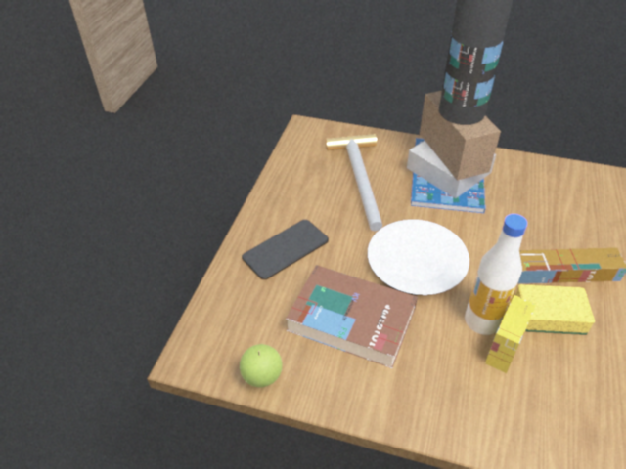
Q: how far away is the surface at (x=436, y=152) from the sponge at (x=558, y=310)
[millimeters] Roughly is fine. Number only.
A: 400
Q: Camera distance of the sponge at (x=558, y=310) (millimeters)? Roughly is fine. Number only.
A: 933
Q: Tell me which of the book at (x=352, y=315) and the surface at (x=54, y=172) is more distant from the lens.
A: surface at (x=54, y=172)
Q: Need the closer of the surface at (x=425, y=336) and the hammer at (x=360, y=172) to the camera.
A: surface at (x=425, y=336)
Q: I need to know if the box at (x=459, y=141) is closer than 2000 millimeters to the camera. Return a boolean.
A: true
Q: Determine the distance from the box at (x=459, y=141) to the hammer at (x=360, y=172). [millimeters] Roughly is fine. Number only.
A: 217
Q: How far is the book at (x=352, y=315) located from the surface at (x=213, y=320) (millimeters)? Roughly is fine. Number only.
A: 234
